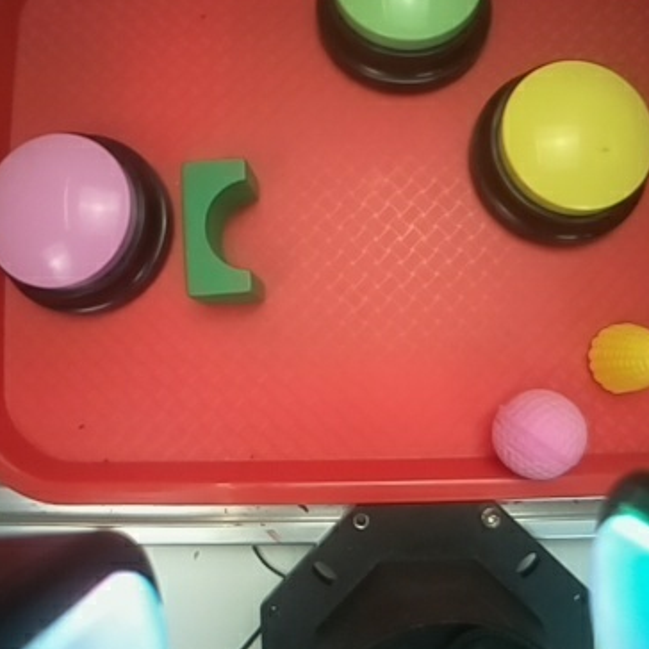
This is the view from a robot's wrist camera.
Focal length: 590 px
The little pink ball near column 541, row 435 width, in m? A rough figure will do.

Around 0.04 m, I'd say.

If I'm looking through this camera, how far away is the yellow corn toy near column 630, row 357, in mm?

254 mm or so.

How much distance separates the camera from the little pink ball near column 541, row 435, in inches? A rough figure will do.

The camera is 10 in from the little pink ball near column 541, row 435.

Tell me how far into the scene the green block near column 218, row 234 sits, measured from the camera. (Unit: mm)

The green block near column 218, row 234 sits about 273 mm away.

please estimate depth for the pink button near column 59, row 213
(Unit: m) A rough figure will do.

It's roughly 0.25 m from the lens.

